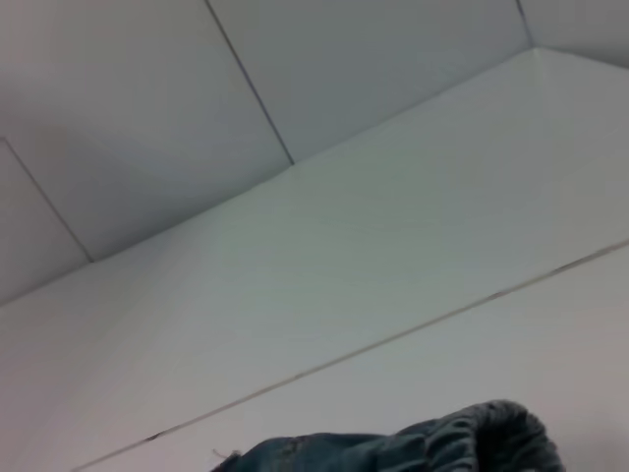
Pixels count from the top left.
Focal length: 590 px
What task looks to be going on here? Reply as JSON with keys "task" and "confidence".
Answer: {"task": "possibly handling a piece of cloth or clothing", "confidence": "low"}
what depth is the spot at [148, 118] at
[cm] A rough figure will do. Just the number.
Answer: 87
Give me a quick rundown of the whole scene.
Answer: Mostly plain white and pale grey flat surfaces, tilted in the frame, with thin dark seams between the grey panels and a long thin line across the white area. A bunched-up piece of dark, denim-like fabric pokes in at the bottom edge. No gripper fingers are clearly visible.
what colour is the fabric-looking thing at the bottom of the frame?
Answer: Dark blue-grey
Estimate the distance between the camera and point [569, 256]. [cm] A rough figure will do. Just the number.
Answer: 38
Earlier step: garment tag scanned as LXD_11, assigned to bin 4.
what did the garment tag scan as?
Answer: LXD_11
